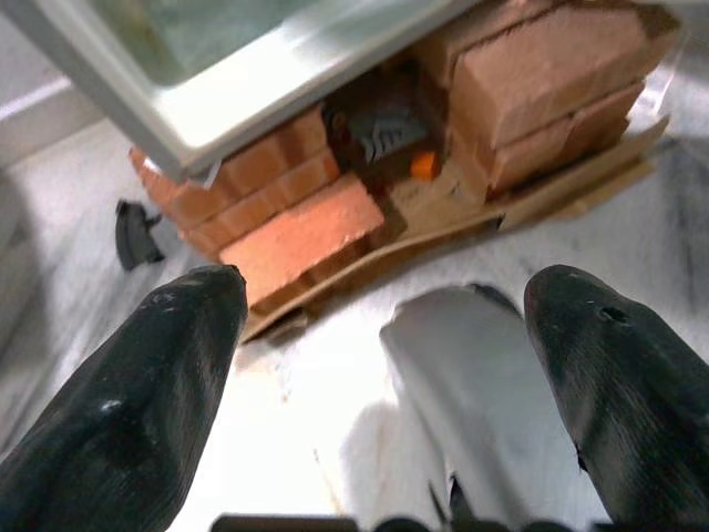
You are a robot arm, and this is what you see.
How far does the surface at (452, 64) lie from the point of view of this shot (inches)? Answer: About 19.2 in.
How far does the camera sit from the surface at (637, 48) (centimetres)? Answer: Approximately 43.7 cm.
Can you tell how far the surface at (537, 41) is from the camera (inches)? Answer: Roughly 18.1 in.
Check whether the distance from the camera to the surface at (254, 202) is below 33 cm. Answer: no
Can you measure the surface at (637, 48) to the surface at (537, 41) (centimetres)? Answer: ~9.3 cm
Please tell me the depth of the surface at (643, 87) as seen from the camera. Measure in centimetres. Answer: Maybe 49.7 cm.
